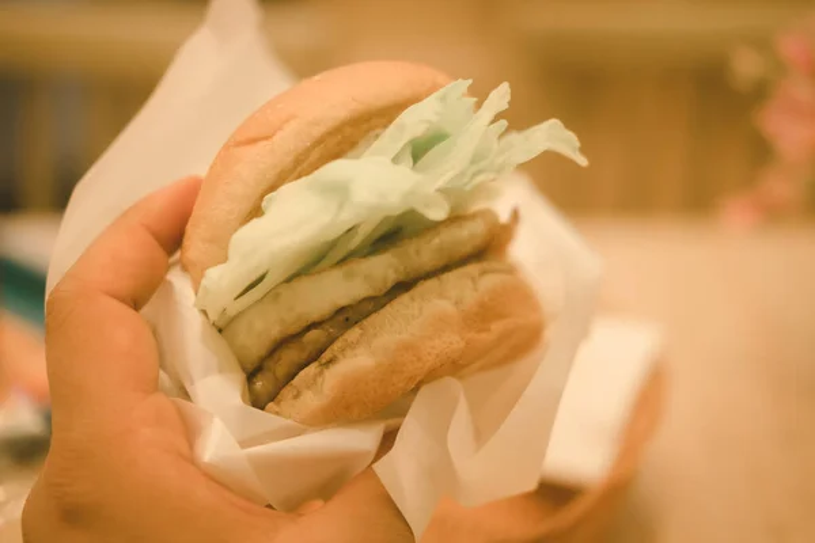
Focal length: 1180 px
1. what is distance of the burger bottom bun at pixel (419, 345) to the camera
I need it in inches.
12.9 inches.
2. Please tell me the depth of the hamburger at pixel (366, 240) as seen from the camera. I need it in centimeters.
34.2 centimeters.
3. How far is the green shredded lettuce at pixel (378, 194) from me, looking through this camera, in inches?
12.5 inches.
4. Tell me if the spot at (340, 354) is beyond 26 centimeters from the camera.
Yep.
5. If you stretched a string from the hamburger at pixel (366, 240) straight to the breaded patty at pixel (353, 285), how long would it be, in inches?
0.8 inches.
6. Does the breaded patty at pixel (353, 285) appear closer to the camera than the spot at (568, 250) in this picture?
Yep.
